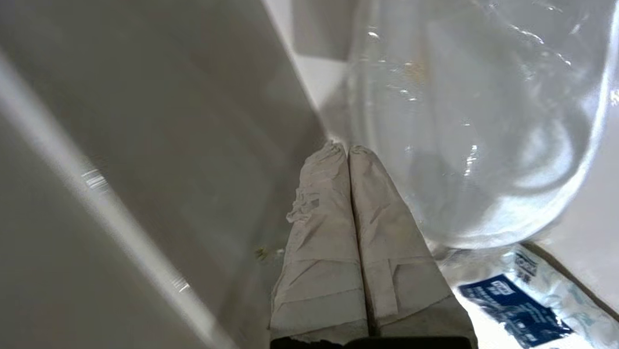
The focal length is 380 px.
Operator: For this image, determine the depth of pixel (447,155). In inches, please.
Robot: I'd say 8 inches.
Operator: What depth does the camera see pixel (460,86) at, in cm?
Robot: It's roughly 18 centimeters from the lens.
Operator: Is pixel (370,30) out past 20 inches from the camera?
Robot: No
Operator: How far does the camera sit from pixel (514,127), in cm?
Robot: 19 centimeters, roughly.
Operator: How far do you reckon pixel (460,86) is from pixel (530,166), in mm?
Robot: Roughly 57 millimeters in a straight line.
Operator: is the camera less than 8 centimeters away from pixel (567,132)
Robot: No
